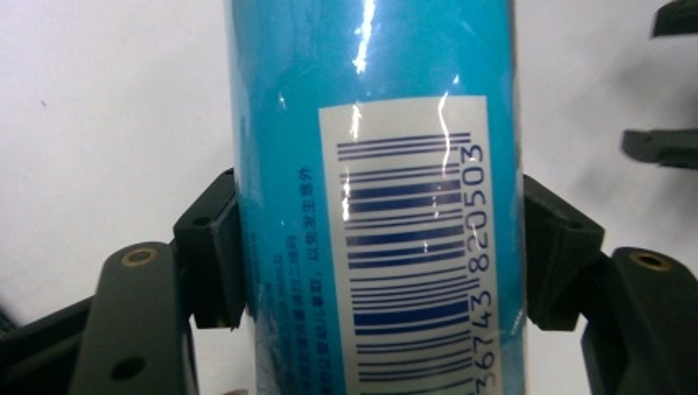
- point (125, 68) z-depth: 212 millimeters
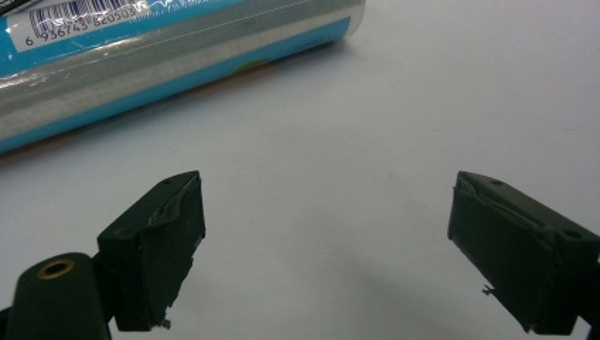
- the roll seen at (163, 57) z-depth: 159 millimeters
